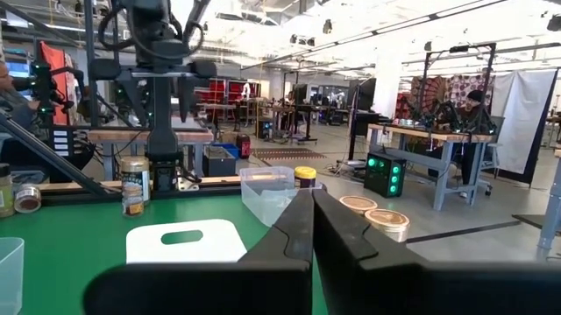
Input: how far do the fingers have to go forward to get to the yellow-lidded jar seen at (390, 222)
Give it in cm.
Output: 22.6 cm
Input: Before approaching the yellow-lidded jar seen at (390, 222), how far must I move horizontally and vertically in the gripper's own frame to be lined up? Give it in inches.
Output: right by 5.4 in, down by 6.3 in
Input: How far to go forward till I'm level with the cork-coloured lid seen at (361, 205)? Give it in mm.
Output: 288 mm
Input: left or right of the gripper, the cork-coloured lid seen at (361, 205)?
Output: right
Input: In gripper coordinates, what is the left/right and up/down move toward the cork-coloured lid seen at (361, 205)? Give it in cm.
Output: right by 11.6 cm, down by 17.0 cm
